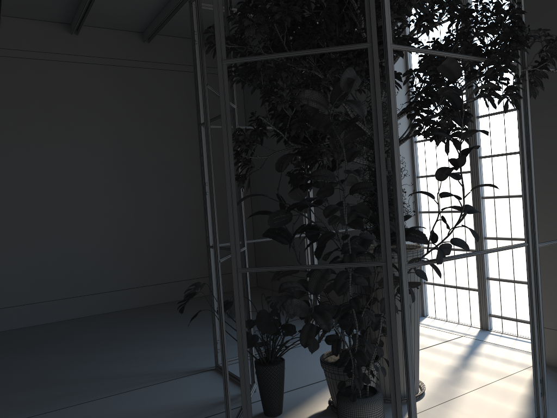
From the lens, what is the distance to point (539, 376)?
119 inches

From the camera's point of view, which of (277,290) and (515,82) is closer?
(515,82)

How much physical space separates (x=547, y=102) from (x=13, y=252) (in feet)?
21.7

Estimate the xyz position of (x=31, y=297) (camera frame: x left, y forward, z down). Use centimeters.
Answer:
(347, 677, 125)

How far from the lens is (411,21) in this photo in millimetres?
3324

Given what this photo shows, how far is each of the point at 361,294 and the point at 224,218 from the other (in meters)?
5.19

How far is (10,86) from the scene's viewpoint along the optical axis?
669 centimetres

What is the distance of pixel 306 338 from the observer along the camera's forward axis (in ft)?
8.69

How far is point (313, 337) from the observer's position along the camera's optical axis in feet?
8.64

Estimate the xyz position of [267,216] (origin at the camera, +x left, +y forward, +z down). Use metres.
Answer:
(0.18, 8.15, 0.13)

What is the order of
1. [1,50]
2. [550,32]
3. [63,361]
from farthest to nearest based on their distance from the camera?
[1,50], [63,361], [550,32]

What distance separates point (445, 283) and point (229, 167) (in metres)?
3.86

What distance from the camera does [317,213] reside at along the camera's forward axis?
6.93 metres

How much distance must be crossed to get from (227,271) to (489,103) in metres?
5.07

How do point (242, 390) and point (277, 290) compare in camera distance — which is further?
point (277, 290)

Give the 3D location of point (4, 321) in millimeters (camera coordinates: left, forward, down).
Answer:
(3746, 6599, 1537)

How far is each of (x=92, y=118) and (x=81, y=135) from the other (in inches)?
12.4

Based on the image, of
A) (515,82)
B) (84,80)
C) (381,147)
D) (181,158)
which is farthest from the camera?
(181,158)

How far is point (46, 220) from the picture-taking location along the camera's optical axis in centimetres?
689

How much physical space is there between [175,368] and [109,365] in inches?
29.7

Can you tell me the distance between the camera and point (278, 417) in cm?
338

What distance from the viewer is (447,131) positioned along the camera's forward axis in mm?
2903

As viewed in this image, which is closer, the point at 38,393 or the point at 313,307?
the point at 313,307
